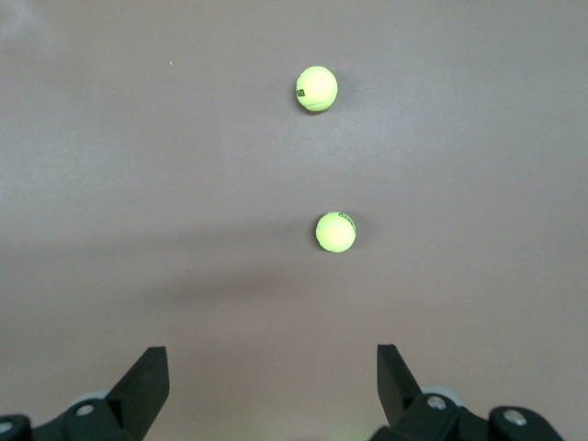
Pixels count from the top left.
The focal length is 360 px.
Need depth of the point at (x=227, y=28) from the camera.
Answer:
From where the picture was taken, the point at (x=227, y=28) is about 593 millimeters away.
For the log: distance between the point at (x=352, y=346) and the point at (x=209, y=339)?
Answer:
The straight-line distance between the point at (x=352, y=346) and the point at (x=209, y=339) is 271 millimeters.
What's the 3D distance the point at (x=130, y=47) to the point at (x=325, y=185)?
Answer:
The vector from the point at (x=130, y=47) to the point at (x=325, y=185) has a length of 409 millimeters.
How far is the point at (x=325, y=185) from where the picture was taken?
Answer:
Looking through the camera, the point at (x=325, y=185) is about 629 millimeters away.
